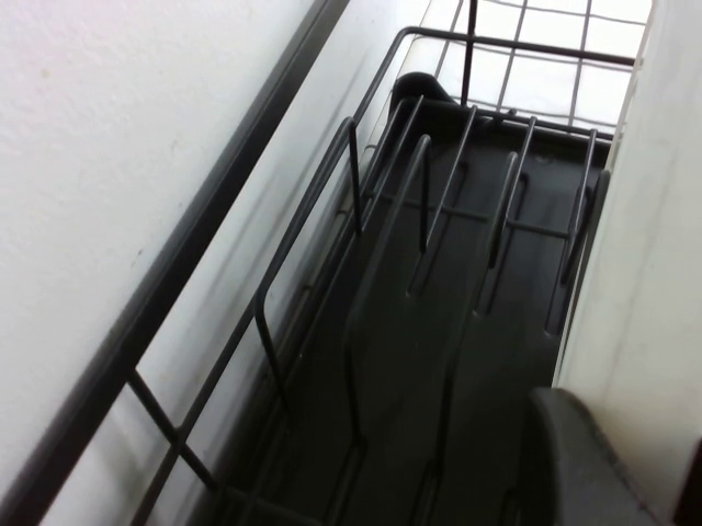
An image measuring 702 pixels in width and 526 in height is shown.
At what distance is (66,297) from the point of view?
0.501 ft

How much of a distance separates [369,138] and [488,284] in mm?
109

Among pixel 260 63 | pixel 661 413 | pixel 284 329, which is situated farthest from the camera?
pixel 284 329

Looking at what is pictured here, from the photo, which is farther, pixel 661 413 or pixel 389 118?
pixel 389 118

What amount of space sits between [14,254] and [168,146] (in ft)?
0.183

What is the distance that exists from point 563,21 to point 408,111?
14.5 cm

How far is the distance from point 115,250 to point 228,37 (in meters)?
0.073

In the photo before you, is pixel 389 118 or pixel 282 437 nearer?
pixel 282 437

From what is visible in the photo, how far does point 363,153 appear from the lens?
35.9 cm

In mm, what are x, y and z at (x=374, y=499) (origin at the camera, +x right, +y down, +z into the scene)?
(8, 86, 249)

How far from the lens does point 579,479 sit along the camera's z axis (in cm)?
8.4

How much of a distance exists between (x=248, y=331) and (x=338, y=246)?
0.077 meters

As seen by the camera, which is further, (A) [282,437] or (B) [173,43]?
(A) [282,437]

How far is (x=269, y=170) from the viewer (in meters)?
0.249

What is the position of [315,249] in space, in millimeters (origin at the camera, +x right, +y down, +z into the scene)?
(-18, -9, 316)

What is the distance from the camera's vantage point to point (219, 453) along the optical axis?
0.260 meters

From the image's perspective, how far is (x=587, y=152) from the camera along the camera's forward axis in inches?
13.40

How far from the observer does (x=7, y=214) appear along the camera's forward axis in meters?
0.131

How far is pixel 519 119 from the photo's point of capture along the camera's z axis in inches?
14.03

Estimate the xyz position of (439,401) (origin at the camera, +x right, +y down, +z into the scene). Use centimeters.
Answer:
(3.5, 5.4, 27.2)

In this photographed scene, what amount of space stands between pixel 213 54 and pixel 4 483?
121 millimetres

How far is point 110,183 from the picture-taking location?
0.159 metres

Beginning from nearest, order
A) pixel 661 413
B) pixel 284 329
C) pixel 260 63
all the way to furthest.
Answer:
pixel 661 413, pixel 260 63, pixel 284 329
